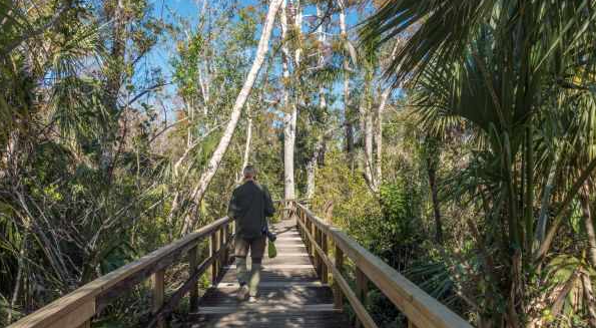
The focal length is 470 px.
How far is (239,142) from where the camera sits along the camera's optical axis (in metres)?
23.6

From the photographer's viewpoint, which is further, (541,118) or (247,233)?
(247,233)

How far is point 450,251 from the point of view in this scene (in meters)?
5.26

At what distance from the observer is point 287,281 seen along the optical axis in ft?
21.3

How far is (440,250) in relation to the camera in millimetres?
3979

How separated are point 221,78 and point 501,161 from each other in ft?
38.0

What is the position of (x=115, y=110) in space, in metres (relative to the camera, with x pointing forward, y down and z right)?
(5.23, -0.59, -2.01)

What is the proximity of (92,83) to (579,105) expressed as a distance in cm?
432

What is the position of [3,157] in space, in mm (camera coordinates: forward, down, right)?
(3767, -48, -2340)

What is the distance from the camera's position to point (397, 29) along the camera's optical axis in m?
2.47

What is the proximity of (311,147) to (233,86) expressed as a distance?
13.4 m

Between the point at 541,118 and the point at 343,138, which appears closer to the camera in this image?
the point at 541,118

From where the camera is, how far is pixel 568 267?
3.51 m

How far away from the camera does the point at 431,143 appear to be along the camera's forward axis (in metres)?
5.88

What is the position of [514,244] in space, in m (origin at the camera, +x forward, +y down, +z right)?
(3.30, 0.56, 1.52)

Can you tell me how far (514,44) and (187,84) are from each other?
507 centimetres

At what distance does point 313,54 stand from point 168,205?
10.6m

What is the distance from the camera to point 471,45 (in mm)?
3351

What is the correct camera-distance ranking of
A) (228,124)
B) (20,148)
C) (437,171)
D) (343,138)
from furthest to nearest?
(343,138) > (228,124) > (437,171) > (20,148)

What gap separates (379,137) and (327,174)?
23.6 ft

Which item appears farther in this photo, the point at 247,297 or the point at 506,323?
the point at 247,297

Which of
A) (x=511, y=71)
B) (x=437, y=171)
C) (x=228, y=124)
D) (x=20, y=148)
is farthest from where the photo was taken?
(x=228, y=124)

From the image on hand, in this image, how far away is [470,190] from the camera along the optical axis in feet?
12.0
